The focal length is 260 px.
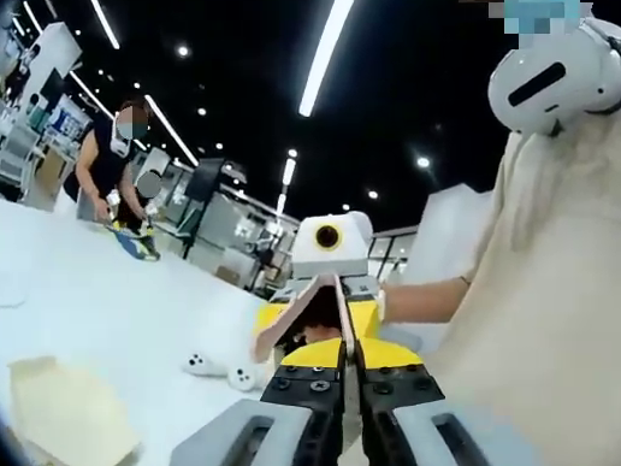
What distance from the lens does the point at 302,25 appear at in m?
1.897

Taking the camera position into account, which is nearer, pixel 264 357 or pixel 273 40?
pixel 264 357

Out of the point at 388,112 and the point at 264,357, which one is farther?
the point at 388,112

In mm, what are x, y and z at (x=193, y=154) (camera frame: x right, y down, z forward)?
(-2713, -1709, 5179)

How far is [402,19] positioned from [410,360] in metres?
2.309

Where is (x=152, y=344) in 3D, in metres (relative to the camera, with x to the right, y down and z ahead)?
(-0.399, 0.275, 0.497)

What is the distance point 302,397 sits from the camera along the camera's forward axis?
64 mm

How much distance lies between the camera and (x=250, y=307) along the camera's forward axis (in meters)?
1.363

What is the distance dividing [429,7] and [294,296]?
2209 mm

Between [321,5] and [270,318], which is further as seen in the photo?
[321,5]

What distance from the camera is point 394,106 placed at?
241.8 centimetres

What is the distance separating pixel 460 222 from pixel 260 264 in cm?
378.5

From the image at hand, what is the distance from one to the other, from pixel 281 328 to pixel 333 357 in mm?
65

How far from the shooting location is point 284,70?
257.5 cm

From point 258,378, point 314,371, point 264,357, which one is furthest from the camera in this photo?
point 258,378

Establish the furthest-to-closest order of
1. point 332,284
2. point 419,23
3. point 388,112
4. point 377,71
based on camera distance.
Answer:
point 388,112
point 377,71
point 419,23
point 332,284

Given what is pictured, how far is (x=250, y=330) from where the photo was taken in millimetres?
989

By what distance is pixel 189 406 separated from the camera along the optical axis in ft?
1.188

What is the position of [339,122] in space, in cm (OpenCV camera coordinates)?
(34.7, -140.3, 301.4)

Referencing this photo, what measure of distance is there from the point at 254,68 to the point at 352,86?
1.305 m

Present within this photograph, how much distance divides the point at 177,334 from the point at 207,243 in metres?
4.838

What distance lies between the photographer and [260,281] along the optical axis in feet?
16.135

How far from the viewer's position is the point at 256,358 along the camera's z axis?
0.130 metres
